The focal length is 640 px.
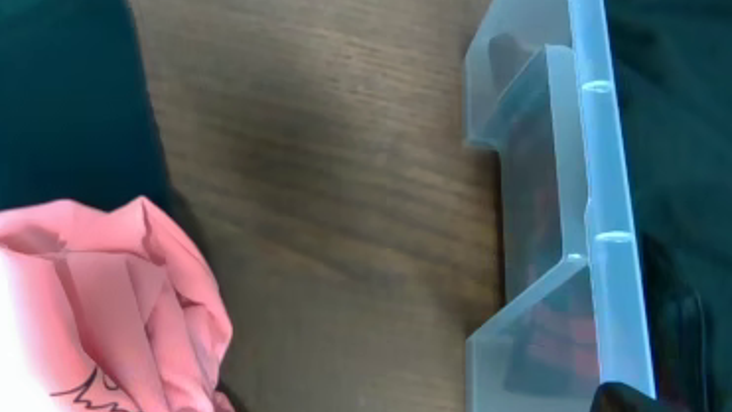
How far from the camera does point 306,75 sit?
1.127 ft

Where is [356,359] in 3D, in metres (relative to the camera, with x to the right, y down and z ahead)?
(-0.006, 0.069, 0.293)

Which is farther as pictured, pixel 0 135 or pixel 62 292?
pixel 0 135

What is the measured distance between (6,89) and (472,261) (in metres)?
0.234

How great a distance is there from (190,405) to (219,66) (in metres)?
0.181

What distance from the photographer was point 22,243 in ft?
0.712

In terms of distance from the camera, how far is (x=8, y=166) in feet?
0.815

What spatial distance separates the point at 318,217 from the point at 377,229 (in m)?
0.030

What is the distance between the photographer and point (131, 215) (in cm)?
23.0

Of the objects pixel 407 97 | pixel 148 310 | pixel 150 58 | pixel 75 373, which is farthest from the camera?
pixel 407 97

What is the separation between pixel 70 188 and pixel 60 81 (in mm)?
56

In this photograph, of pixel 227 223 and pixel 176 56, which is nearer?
pixel 227 223

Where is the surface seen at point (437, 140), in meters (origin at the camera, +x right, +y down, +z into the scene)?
(0.036, -0.035, 0.350)

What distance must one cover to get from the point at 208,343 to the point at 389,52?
199 millimetres

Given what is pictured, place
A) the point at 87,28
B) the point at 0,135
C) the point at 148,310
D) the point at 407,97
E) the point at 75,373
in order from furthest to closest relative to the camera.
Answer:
the point at 407,97 > the point at 87,28 > the point at 0,135 > the point at 148,310 > the point at 75,373

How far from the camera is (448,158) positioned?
34.8 centimetres

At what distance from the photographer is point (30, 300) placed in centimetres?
19.6

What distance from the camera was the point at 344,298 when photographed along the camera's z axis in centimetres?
30.3

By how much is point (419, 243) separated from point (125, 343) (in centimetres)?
15.7

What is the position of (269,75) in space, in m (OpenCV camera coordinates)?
(-0.052, -0.069, 0.337)

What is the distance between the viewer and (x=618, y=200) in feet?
0.621

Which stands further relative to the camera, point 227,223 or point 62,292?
point 227,223

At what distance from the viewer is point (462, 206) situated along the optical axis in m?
0.339
